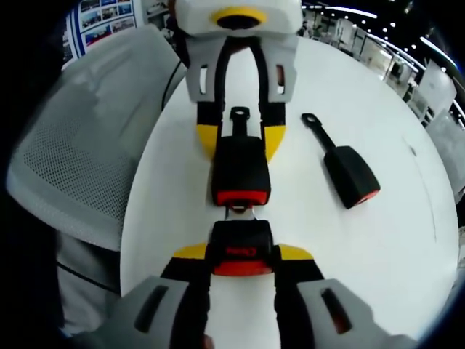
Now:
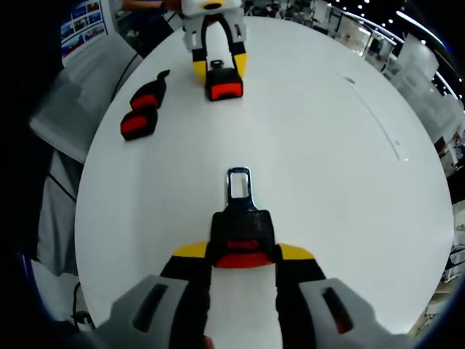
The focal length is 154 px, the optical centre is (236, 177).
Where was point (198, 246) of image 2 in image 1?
on the gripper
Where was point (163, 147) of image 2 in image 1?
hidden
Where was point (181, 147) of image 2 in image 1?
hidden
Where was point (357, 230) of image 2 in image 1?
out of view
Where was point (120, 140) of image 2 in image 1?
hidden
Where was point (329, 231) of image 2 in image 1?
out of view
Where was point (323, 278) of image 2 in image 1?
on the gripper
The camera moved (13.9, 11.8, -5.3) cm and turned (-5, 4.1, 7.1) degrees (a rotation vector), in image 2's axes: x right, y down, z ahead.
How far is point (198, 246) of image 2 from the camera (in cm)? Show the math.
In image 1: it moves with the camera, so can't triangulate
Depth by eye ~ 9.5 cm
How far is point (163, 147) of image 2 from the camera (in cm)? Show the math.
In image 1: hidden, so can't triangulate
Depth by eye ~ 17.3 cm
